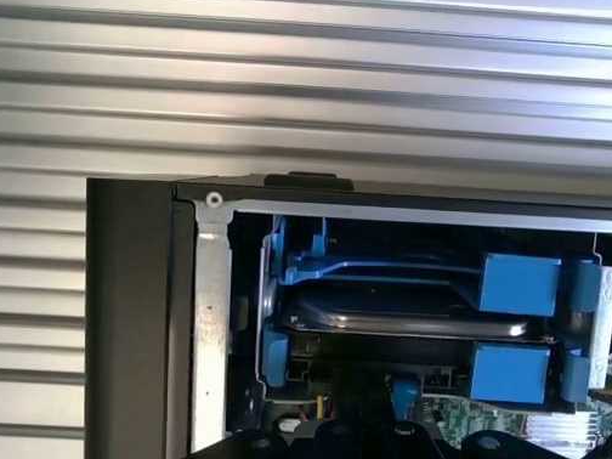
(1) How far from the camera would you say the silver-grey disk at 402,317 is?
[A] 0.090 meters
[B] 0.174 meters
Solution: [B]
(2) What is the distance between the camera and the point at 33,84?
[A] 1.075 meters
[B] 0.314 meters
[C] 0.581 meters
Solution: [B]
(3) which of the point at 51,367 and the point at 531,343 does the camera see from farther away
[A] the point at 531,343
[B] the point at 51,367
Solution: [B]
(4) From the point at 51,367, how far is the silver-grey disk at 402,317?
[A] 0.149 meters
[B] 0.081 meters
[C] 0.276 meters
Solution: [C]
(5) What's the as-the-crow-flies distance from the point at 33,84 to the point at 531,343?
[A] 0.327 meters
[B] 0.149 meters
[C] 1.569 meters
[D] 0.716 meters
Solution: [A]
